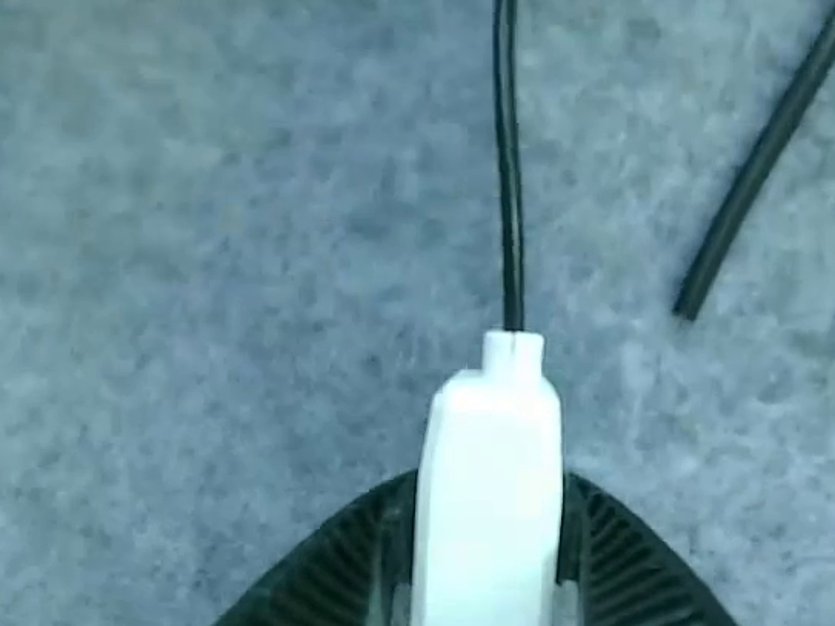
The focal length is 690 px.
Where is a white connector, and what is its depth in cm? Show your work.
Location: (486, 585)
Endpoints: (416, 517), (560, 525)
Size in pixels = √((560 - 416)² + (525 - 517)²) = 144 px
Real size ≈ 2.3 cm
Depth = focal length · real size / size in pixels = 690 · 2.3 / 144 = 11.0 cm
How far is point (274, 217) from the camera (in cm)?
12.8
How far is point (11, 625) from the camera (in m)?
0.139
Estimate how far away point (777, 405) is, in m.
0.118
